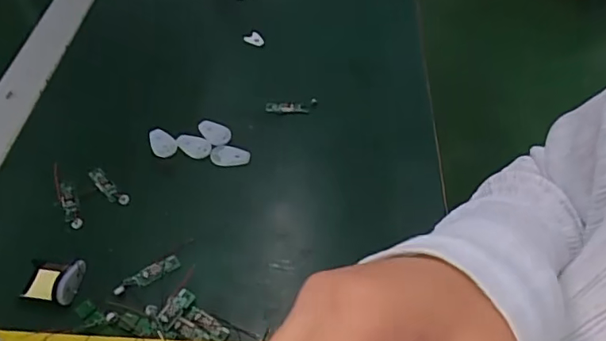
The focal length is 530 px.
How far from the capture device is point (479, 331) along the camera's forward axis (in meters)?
0.153

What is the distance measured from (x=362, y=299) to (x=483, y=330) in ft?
0.126

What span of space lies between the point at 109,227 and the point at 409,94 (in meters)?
0.555

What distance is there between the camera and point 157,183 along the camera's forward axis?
468 millimetres

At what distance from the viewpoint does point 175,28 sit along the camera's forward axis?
63.5cm

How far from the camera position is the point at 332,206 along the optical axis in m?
0.466

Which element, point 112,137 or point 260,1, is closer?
point 112,137

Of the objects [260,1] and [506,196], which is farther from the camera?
[260,1]

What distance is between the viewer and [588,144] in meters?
0.278

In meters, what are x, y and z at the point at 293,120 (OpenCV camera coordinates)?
(-0.010, -0.048, 0.513)

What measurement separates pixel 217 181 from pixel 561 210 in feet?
0.930

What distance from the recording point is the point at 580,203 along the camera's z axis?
11.47 inches

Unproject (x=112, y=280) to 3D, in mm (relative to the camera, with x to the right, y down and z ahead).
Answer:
(-145, 84, 401)

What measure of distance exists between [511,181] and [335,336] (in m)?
0.207

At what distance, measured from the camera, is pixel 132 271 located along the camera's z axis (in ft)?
1.342

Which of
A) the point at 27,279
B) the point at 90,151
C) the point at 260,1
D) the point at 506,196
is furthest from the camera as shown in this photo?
the point at 260,1

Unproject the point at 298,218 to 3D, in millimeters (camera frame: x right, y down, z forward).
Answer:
(-4, 41, 446)

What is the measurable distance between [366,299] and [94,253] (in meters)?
0.329

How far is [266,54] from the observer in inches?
24.59

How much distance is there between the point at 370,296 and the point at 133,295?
0.970 feet

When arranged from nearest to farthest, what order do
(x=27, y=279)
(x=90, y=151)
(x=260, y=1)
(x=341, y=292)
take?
(x=341, y=292) → (x=27, y=279) → (x=90, y=151) → (x=260, y=1)

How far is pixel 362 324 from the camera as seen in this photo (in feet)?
0.470

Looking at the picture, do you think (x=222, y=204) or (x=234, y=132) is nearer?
(x=222, y=204)
